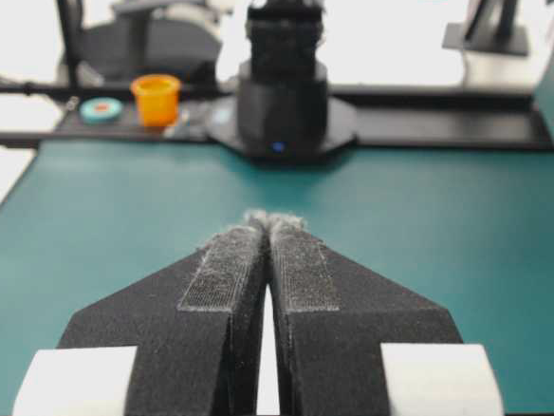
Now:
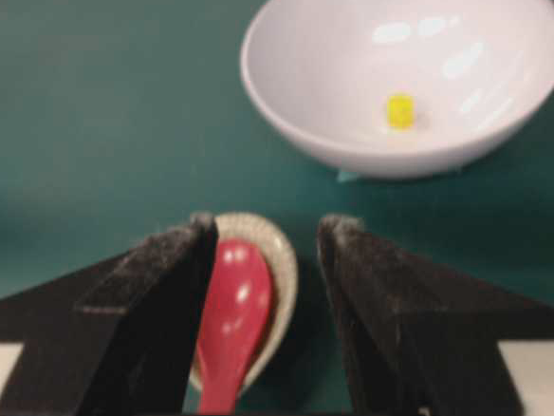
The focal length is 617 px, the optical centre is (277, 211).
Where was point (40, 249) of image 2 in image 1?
out of view
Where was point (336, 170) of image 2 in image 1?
out of view
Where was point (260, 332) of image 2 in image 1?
out of view
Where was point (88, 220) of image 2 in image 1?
out of view
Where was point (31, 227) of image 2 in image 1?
out of view
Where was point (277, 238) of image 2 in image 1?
out of view
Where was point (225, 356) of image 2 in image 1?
out of view
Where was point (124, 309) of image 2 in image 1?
on the gripper
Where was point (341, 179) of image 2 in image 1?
out of view
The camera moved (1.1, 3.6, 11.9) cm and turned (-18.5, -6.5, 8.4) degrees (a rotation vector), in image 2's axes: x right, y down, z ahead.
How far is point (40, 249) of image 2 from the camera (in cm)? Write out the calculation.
Match in image 1: out of view, so can't triangulate
Depth ≈ 34.4 cm
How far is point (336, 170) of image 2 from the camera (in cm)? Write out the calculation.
Match in image 1: out of view, so can't triangulate
Depth ≈ 34.6 cm
